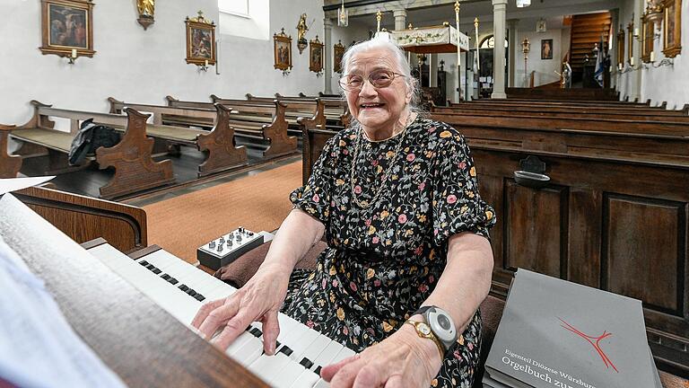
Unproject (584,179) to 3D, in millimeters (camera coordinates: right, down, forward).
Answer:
(1188, -73, 2164)

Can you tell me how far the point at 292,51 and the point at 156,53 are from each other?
4.41 meters

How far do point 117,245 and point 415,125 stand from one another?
1.05 meters

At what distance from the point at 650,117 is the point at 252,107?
5824 mm

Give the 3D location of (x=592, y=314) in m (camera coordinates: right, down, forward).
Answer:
(0.67, 0.32, 1.18)

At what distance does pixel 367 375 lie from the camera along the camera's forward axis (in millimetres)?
746

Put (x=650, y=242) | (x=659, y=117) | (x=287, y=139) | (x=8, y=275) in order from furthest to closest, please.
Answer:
(x=287, y=139) > (x=659, y=117) > (x=650, y=242) > (x=8, y=275)

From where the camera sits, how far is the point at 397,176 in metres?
1.39

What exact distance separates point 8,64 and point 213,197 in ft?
14.7

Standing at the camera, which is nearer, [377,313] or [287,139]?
[377,313]

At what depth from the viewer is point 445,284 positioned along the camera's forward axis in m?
1.10

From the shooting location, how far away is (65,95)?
289 inches

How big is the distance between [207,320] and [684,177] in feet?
6.63

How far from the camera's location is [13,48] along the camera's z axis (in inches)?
259

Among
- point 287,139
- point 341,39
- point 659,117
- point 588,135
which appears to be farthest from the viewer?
point 341,39

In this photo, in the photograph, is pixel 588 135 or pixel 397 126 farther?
pixel 588 135

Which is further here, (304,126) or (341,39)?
(341,39)

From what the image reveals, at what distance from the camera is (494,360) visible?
1.05 m

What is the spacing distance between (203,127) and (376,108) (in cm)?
797

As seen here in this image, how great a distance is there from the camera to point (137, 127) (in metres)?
5.21

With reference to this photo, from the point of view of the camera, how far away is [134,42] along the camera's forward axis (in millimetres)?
8242

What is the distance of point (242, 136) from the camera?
849cm

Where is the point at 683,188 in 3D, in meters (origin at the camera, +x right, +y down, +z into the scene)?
(1.46, -0.03, 1.88)
